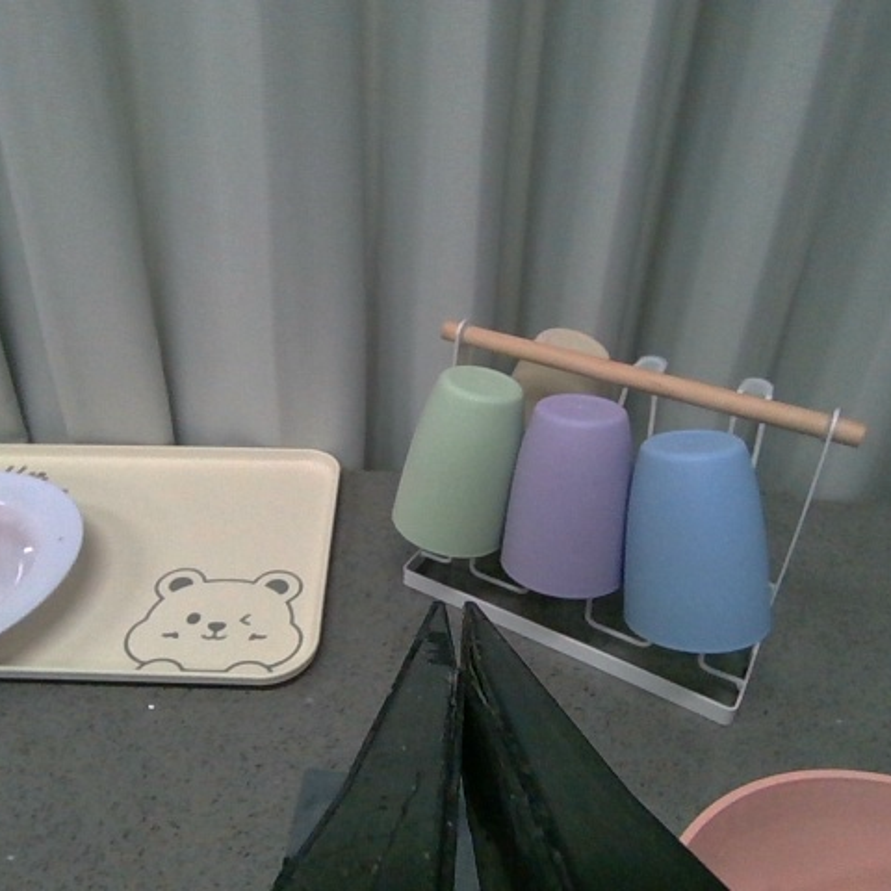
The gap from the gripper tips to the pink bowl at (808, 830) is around 26.9 centimeters.
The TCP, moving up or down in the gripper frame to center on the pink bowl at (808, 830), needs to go 19.5 centimeters down.
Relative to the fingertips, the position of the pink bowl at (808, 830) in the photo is lower.
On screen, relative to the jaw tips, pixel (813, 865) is lower.
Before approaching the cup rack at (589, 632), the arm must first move 13.0 centimeters right and 26.7 centimeters down.
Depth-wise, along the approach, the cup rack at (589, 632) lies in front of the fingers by 27.9 centimeters.
